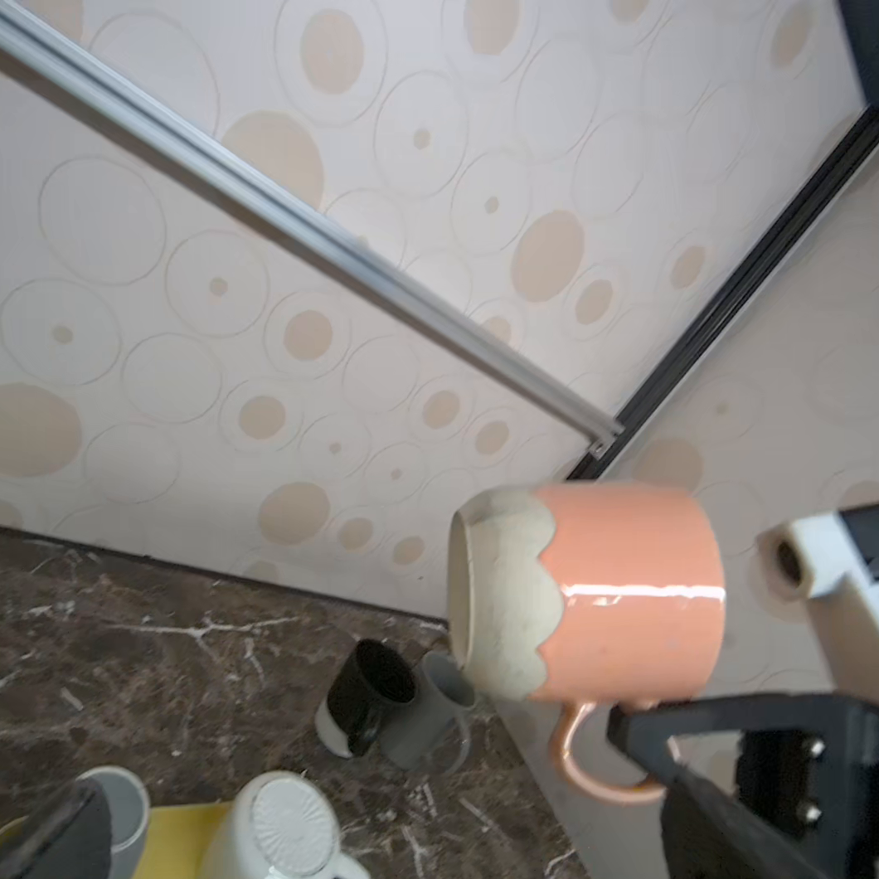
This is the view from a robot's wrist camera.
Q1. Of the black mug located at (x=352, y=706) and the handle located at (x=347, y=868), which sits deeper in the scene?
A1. the black mug

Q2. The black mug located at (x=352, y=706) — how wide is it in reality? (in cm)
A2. 7.1 centimeters

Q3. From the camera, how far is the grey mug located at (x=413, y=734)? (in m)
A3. 0.655 meters

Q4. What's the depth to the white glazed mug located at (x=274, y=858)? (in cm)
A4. 40.1 centimeters

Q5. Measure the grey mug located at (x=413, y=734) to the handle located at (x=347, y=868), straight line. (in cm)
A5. 22.5 centimeters

